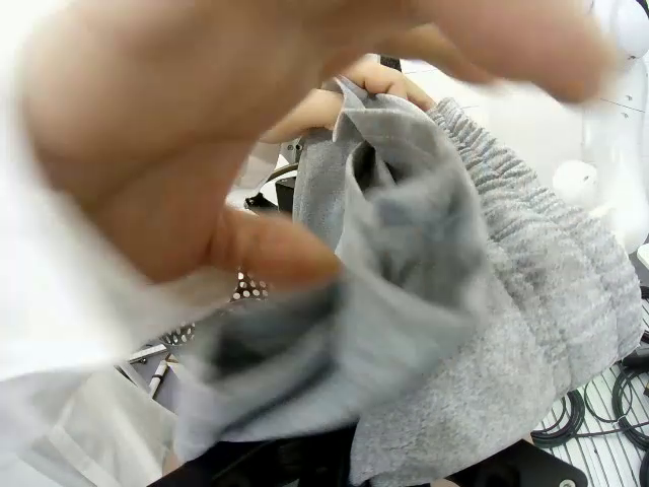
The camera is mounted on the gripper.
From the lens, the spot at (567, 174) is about 0.580 meters away.
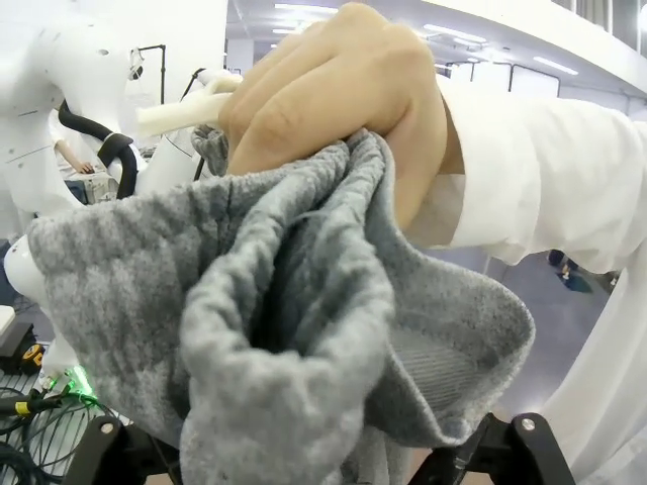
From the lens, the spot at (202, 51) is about 3.510 meters away.
